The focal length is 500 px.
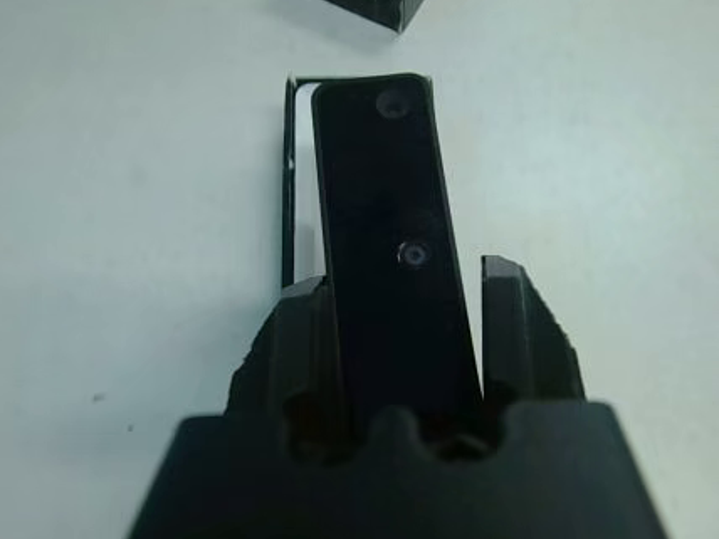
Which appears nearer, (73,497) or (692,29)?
(73,497)

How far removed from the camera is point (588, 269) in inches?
6.71

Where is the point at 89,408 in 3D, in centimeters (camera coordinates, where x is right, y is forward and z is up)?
(-8.5, 16.4, -4.4)

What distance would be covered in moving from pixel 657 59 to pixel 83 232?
0.749 ft

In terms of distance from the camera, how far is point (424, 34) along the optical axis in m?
0.20

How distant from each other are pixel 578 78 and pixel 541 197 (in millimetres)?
55

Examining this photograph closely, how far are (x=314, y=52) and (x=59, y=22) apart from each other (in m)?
0.10

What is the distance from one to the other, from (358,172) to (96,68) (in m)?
0.14

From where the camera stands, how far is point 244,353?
0.17 m

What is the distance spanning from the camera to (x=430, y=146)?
115mm

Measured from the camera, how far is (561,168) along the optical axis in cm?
18.3

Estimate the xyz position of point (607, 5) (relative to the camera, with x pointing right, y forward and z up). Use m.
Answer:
(0.103, 0.205, 0.110)

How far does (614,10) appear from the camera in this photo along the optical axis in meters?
0.20

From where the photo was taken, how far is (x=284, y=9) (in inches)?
8.30

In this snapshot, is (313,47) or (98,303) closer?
(98,303)

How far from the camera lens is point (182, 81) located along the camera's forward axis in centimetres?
20.2

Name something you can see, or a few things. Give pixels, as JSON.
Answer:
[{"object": "white-lined box", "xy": [289, 187]}]
